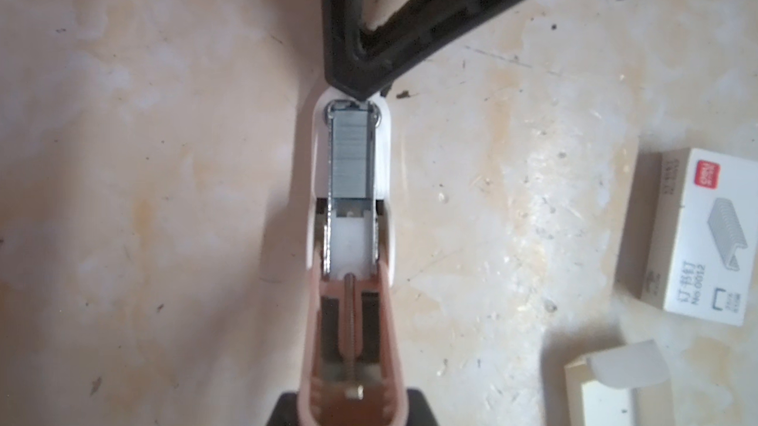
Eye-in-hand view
What's the sideways direction that gets the gripper clear of the stapler @ (379,232)?
left
Please determine whether the staples @ (351,153) is within 45 mm of the gripper's fingertips in straight-line distance. (yes/no)
no
Going by the picture alone, is the staples @ (351,153) up or down from the stapler @ (379,232)? One word.
up
